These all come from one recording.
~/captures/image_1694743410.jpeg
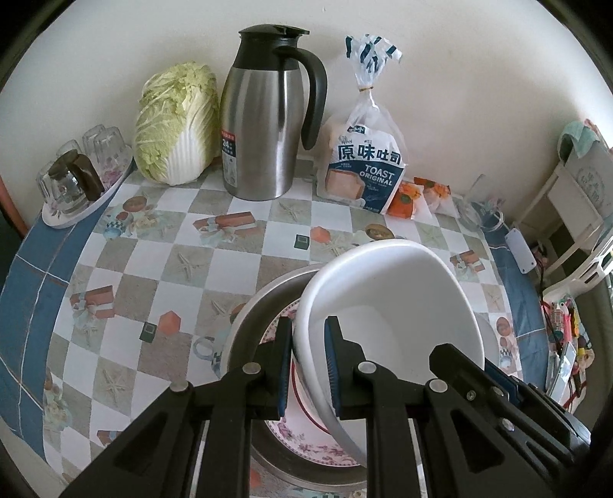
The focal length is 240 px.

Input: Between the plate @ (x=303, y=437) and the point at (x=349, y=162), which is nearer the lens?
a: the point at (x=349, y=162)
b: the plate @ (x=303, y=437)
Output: b
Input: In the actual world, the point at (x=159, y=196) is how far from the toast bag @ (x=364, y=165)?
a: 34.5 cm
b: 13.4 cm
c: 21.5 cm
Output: a
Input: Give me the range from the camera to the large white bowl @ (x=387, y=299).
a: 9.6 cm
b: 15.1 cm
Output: b
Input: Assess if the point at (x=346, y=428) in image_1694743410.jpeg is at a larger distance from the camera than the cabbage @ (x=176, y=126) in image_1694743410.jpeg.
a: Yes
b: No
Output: b
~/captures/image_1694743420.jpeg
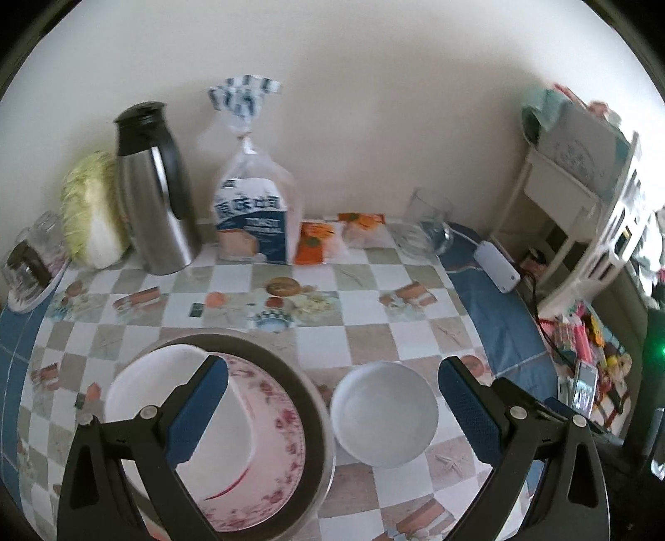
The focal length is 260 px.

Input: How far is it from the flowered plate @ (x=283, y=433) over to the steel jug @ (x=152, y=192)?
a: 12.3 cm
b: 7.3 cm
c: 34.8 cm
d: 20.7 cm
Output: c
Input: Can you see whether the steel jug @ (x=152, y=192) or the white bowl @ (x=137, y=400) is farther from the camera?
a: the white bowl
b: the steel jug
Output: b
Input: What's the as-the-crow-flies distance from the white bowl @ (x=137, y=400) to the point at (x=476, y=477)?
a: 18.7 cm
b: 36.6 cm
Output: b
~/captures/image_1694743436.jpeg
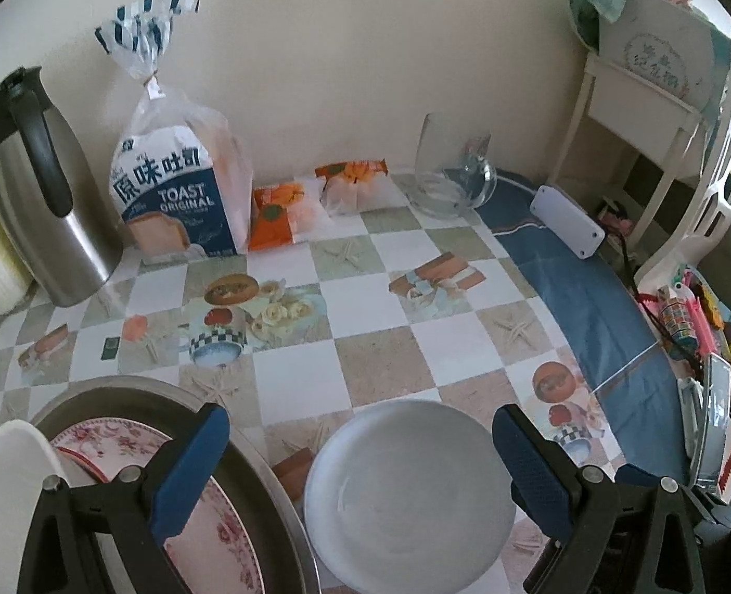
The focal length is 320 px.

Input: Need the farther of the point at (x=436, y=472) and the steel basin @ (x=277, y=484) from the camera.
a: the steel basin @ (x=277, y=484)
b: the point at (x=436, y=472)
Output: b
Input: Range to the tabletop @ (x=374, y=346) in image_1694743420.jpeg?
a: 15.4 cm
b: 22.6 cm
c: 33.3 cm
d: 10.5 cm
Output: c
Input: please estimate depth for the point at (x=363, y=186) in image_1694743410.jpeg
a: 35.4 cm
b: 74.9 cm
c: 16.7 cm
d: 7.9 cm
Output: a
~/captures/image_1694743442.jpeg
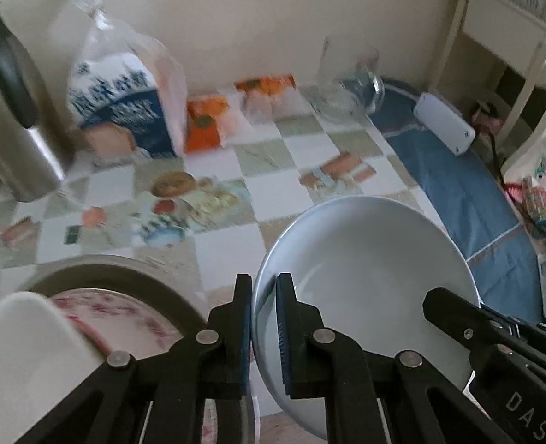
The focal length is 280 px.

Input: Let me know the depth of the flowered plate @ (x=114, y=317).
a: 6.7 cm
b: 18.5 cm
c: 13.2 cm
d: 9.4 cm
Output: b
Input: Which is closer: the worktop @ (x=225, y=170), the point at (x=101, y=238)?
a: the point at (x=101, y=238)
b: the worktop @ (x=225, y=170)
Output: a
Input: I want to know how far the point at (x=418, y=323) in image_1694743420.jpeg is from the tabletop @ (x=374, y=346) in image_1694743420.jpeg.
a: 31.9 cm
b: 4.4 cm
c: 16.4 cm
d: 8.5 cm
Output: d
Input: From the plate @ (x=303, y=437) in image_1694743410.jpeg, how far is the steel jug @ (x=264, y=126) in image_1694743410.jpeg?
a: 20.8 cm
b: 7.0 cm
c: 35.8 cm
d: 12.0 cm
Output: c
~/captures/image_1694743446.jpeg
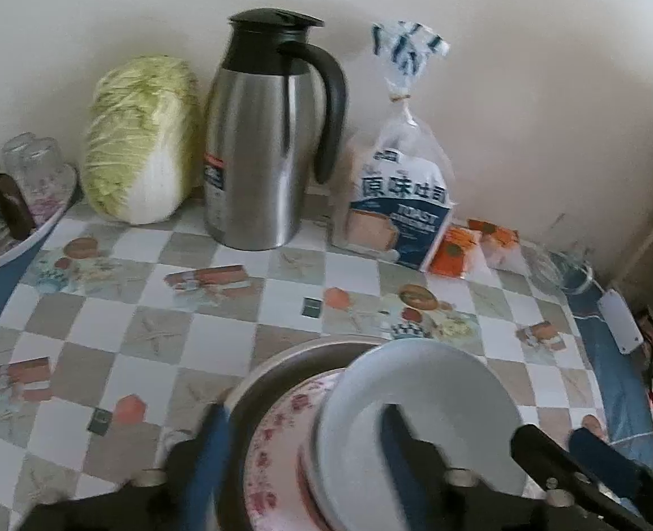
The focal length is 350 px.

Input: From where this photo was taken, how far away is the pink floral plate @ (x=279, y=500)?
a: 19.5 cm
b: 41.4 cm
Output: a
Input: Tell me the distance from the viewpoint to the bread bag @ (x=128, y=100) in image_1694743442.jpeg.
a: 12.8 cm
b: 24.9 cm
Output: b
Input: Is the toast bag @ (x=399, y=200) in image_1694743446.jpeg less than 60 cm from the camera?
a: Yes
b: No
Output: a
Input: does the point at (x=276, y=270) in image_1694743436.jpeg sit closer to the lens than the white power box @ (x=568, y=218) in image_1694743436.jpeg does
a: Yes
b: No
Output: a
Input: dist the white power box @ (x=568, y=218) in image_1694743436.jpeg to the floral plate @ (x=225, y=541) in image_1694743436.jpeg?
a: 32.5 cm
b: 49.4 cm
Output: b
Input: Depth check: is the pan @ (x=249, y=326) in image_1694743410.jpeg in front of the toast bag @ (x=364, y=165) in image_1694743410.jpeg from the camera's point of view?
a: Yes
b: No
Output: a
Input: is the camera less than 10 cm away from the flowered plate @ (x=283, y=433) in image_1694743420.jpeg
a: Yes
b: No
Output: b
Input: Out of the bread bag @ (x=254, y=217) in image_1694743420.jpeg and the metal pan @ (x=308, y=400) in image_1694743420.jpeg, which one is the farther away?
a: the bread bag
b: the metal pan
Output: a
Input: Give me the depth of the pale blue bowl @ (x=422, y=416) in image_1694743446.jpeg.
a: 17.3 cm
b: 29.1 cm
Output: a
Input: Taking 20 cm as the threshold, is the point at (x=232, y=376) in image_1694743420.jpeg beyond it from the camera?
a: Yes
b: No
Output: a
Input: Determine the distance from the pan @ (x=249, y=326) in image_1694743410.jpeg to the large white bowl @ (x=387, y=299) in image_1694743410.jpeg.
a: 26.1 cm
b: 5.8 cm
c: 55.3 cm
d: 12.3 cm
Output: d
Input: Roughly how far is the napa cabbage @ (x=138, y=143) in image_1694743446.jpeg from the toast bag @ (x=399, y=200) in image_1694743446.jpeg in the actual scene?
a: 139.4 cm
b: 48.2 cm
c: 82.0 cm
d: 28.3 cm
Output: d
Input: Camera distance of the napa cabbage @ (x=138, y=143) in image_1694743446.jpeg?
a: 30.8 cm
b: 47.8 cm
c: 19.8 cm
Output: a
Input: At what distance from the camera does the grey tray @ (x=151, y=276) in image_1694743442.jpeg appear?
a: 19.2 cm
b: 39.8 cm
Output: a
